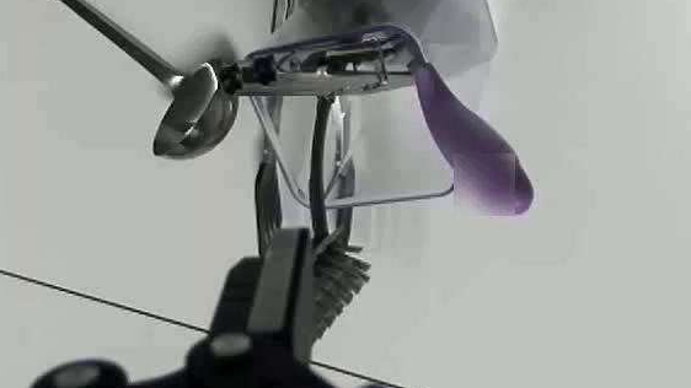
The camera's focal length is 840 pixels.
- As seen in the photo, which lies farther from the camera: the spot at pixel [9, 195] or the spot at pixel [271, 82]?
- Looks like the spot at pixel [9, 195].
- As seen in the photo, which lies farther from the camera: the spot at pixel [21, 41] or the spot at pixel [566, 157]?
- Looks like the spot at pixel [21, 41].
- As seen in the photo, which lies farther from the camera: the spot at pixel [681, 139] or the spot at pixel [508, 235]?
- Looks like the spot at pixel [508, 235].
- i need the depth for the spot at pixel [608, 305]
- Approximately 68.2 cm.
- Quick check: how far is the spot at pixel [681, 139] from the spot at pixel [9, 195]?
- About 61.4 cm apart.
